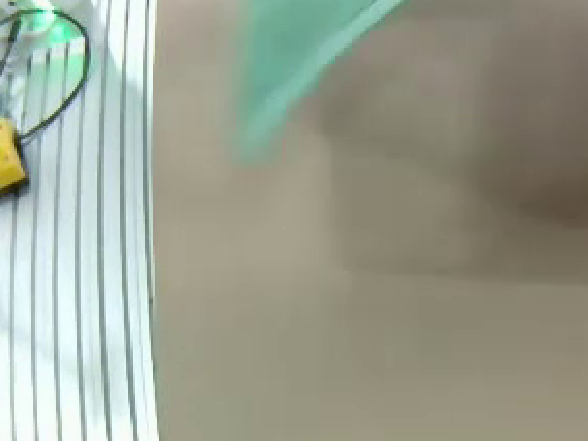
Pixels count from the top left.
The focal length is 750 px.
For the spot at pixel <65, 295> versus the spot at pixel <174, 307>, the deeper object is the spot at pixel <65, 295>.
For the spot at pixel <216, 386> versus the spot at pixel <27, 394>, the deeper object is the spot at pixel <27, 394>.
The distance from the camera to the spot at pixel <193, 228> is 72.8cm.
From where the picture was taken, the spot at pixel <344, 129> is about 75.8cm away.
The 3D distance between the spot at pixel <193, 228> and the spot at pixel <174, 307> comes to 8.1cm.
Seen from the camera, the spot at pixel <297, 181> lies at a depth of 73.8cm.
